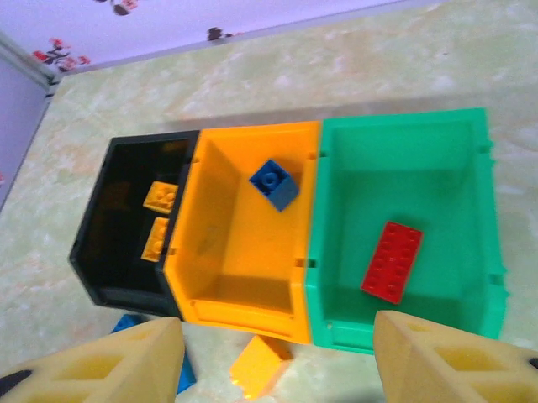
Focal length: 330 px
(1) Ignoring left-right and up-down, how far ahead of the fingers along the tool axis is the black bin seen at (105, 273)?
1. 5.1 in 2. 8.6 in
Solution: 2. 8.6 in
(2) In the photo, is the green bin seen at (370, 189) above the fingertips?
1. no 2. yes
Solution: 2. yes
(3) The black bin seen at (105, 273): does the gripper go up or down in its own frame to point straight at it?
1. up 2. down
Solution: 2. down
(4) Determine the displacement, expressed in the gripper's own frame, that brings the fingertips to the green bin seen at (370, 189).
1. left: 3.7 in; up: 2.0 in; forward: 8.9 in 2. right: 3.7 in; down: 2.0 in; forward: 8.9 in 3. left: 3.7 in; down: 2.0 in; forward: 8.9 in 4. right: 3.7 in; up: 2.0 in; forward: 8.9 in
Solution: 2. right: 3.7 in; down: 2.0 in; forward: 8.9 in
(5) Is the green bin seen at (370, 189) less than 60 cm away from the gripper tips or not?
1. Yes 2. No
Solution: 1. Yes
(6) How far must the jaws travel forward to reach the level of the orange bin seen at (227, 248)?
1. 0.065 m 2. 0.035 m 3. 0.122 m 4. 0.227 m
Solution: 4. 0.227 m
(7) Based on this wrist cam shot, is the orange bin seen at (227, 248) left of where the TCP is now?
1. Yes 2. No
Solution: 1. Yes
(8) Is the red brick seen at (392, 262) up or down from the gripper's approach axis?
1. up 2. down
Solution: 2. down
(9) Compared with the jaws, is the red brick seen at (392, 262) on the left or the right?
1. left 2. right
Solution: 2. right
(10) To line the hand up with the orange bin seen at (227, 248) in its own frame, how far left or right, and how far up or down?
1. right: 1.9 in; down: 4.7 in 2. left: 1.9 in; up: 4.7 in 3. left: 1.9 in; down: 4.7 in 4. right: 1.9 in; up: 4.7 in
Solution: 3. left: 1.9 in; down: 4.7 in
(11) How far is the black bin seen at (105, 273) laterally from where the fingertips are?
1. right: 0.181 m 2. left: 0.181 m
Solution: 2. left: 0.181 m
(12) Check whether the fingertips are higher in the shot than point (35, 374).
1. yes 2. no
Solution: 1. yes
